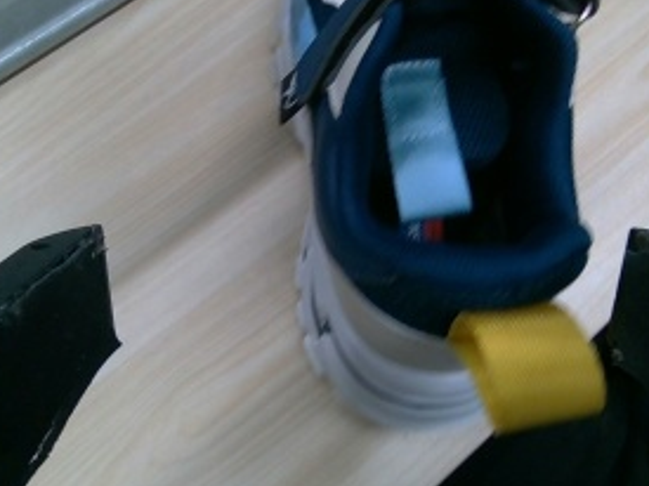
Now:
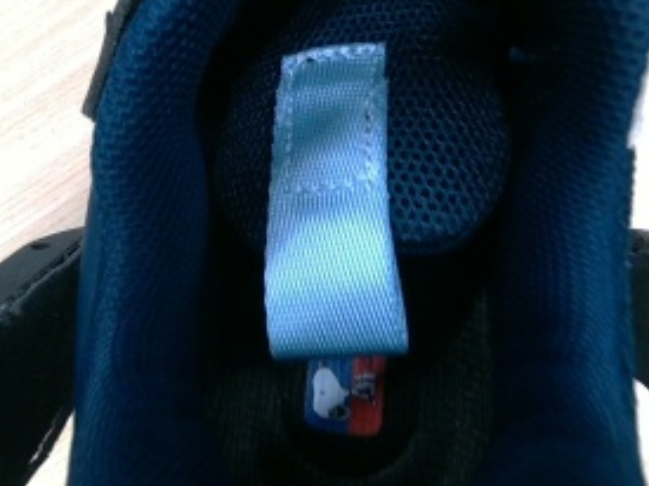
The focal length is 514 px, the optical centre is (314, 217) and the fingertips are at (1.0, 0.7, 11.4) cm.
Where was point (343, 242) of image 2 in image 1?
[435, 161]
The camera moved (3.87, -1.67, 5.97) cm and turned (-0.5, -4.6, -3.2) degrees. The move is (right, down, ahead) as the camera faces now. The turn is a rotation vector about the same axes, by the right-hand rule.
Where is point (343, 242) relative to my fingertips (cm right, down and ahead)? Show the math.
In image 1: (435, 161)
Lens distortion: small
Without the rotation = (435, 161) rotated by (0.5, 4.6, 3.2) degrees = (483, 163)
Disparity in x = 483 - 343 = 140 px
Pixels from centre = 483 - 314 = 169 px
Depth = (focal length * move right - pixels from centre * move ahead) / disparity = (514 * 3.87 - 169 * 5.97) / 140 = (1989.18 - 1008.93) / 140 = 980.25 / 140 = 7.0 cm
Right of the camera = (x - centre x) * depth / focal length = (343 - 314) * 7.0 / 514 = 0.4 cm
Down from the camera = (y - centre y) * depth / focal length = (242 - 217) * 7.0 / 514 = 0.3 cm
Offset = (right, down, depth) - fingertips = (0.4, 0.3, 7.0) - (1.0, 0.7, 11.4) = (-0.6, -0.4, -4.4) cm
Is that point where the fingertips would close? maybe
